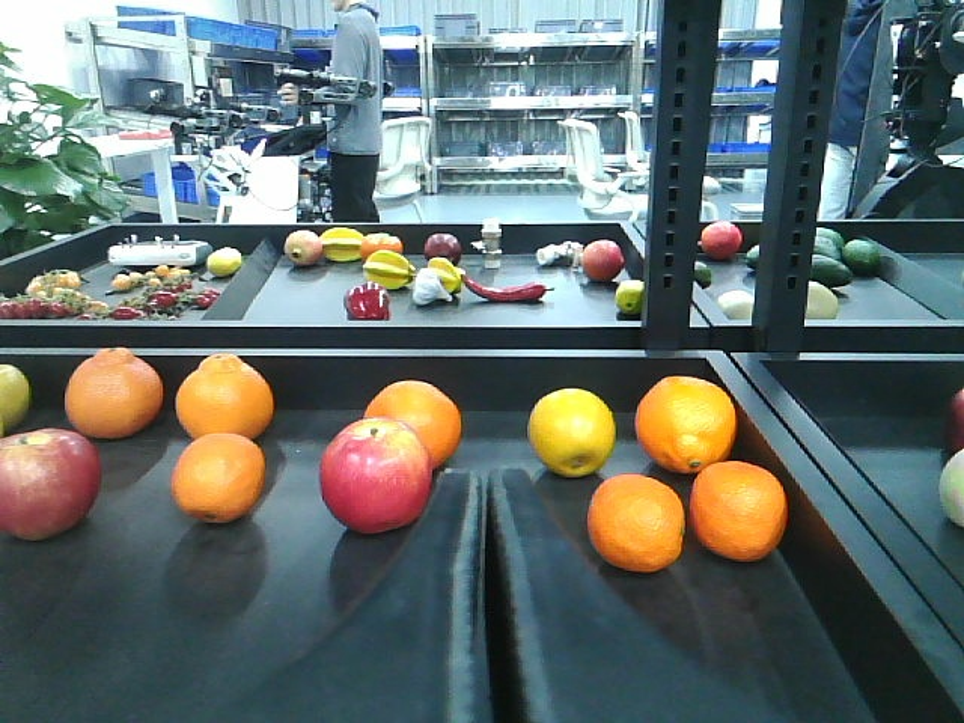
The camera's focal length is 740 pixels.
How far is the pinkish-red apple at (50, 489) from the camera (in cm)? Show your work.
True size ≈ 9.1 cm
Edges: (50, 428), (50, 536)
Apparent size = 536 − 428 = 108 px
Distance = focal length × true size / apparent size = 740 × 9.1 / 108 = 62.4 cm
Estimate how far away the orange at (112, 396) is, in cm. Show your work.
True size ≈ 9.5 cm
Edges: (80, 364), (144, 428)
Apparent size = √((144 − 80)² + (428 − 364)²) = 91 px
Distance = focal length × true size / apparent size = 740 × 9.5 / 91 = 77.3 cm
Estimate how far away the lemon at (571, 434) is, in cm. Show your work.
True size ≈ 8.5 cm
Edges: (571, 387), (571, 476)
Apparent size = 476 − 387 = 89 px
Distance = focal length × true size / apparent size = 740 × 8.5 / 89 = 70.7 cm
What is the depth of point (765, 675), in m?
0.480
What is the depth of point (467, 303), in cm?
130.4
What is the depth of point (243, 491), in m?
0.637
